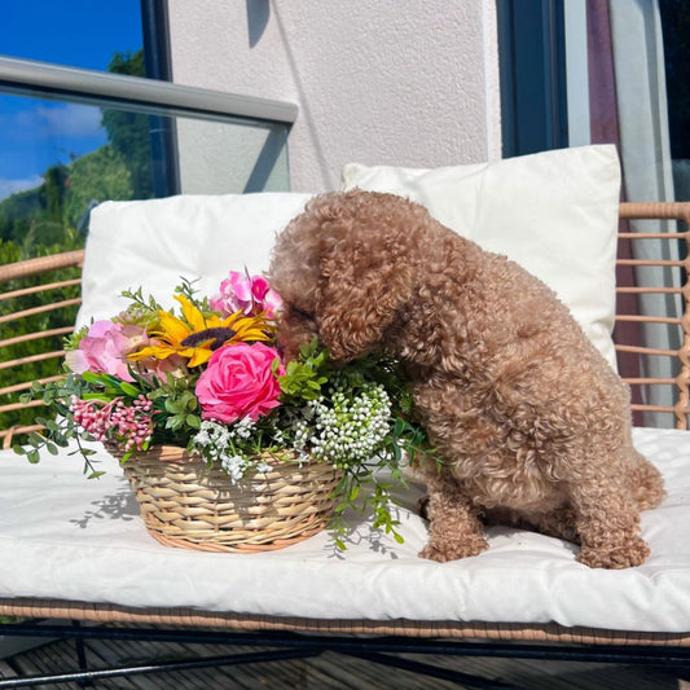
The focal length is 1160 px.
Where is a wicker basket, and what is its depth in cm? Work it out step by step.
Pixel: (228, 505)
Endpoints: (135, 492), (332, 510)
Span in the image = sqrt((332 - 135)^2 + (510 - 492)^2) = 198 px
Actual span ≈ 20.8 cm
Distance from the camera = focal length * actual span / span in the image = 1160 * 20.8 / 198 = 121.9 cm
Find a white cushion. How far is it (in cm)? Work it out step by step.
Pixel: (530, 218)
Endpoints: (351, 163), (615, 256)
Span in the image = sqrt((615 - 351)^2 + (256 - 163)^2) = 280 px
Actual span ≈ 39.8 cm
Distance from the camera = focal length * actual span / span in the image = 1160 * 39.8 / 280 = 164.9 cm
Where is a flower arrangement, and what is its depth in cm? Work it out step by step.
Pixel: (229, 396)
Endpoints: (66, 361), (423, 435)
Span in the image = sqrt((423 - 66)^2 + (435 - 361)^2) = 365 px
Actual span ≈ 38.0 cm
Distance from the camera = focal length * actual span / span in the image = 1160 * 38.0 / 365 = 120.8 cm
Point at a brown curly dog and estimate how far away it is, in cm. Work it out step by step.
Pixel: (471, 373)
Endpoints: (308, 206), (646, 556)
Span in the image = sqrt((646 - 308)^2 + (556 - 206)^2) = 487 px
Actual span ≈ 50.4 cm
Distance from the camera = focal length * actual span / span in the image = 1160 * 50.4 / 487 = 120.0 cm
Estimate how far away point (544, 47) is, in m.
2.039
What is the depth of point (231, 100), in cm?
232.4
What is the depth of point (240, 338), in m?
1.223
